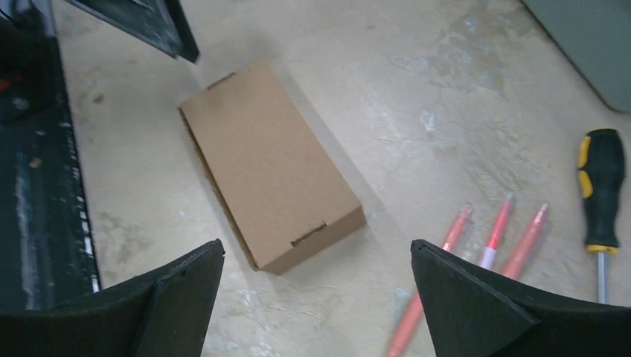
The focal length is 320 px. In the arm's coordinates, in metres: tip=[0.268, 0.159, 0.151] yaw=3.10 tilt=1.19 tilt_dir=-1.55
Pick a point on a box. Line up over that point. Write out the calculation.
Box: at (288, 198)
Going straight down, the gripper lands at: (342, 272)
Offset right in the image ≈ -0.036 m
Offset up in the image ≈ 0.052 m
Image right, in the arm's axes = (cos(yaw), sin(yaw)) = (cos(3.10), sin(3.10)) = (-0.999, 0.042)
Image up, in the arm's axes = (-sin(yaw), cos(yaw)) = (-0.042, -0.999)
Move = offset right × image right + offset up × image up = -0.036 × (-0.999, 0.042) + 0.052 × (-0.042, -0.999) = (0.034, -0.053) m
Goal = tip + move = (0.268, 0.159) + (0.034, -0.053) = (0.302, 0.106) m
Distance to move = √(0.034² + (-0.053)²) = 0.063 m
Already lined up (within 0.02 m)? 0.063 ≥ 0.02, so no
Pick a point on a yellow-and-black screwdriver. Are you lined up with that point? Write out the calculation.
Yellow-and-black screwdriver: at (601, 155)
Going straight down, the gripper lands at: (342, 272)
Offset right in the image ≈ 0.210 m
Offset up in the image ≈ 0.082 m
Image right, in the arm's axes = (cos(yaw), sin(yaw)) = (cos(3.10), sin(3.10)) = (-0.999, 0.042)
Image up, in the arm's axes = (-sin(yaw), cos(yaw)) = (-0.042, -0.999)
Move = offset right × image right + offset up × image up = 0.210 × (-0.999, 0.042) + 0.082 × (-0.042, -0.999) = (-0.213, -0.073) m
Goal = tip + move = (0.268, 0.159) + (-0.213, -0.073) = (0.055, 0.086) m
Distance to move = √((-0.213)² + (-0.073)²) = 0.225 m
Lined up (within 0.02 m)? 0.225 ≥ 0.02, so no
